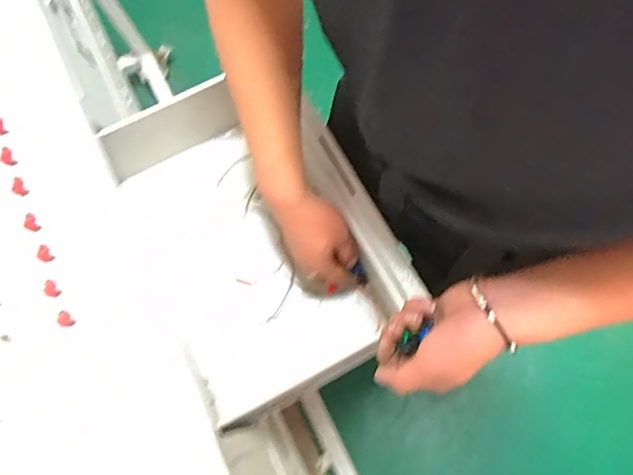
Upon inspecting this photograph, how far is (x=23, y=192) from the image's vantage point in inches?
18.71

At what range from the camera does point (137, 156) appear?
65.6cm

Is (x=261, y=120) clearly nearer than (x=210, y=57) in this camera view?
Yes

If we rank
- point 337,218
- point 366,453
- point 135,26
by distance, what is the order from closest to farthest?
1. point 337,218
2. point 366,453
3. point 135,26

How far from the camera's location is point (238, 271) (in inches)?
25.82

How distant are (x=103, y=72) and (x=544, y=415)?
1482mm

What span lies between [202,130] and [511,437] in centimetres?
131.9

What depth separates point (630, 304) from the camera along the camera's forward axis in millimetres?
338

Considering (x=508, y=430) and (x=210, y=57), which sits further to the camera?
(x=210, y=57)

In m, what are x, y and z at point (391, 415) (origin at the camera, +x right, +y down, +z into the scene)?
(0.218, 0.511, 1.353)

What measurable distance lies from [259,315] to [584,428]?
4.372ft

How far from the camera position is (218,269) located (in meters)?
0.65

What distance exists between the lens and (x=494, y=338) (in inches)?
14.12

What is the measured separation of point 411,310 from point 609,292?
0.528 ft

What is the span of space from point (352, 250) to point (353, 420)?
2.910 feet

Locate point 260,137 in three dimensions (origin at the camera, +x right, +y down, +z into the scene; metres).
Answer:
(-0.053, -0.096, 0.462)

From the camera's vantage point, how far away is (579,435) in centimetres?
142.8

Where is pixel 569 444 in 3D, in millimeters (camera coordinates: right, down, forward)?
(794, 649, 1423)

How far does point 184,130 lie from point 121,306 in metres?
0.27

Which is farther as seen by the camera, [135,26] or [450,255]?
[135,26]

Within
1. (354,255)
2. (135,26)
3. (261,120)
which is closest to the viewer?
(261,120)

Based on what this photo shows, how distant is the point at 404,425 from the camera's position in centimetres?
137.8

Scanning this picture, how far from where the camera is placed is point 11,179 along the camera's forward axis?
48.2 cm
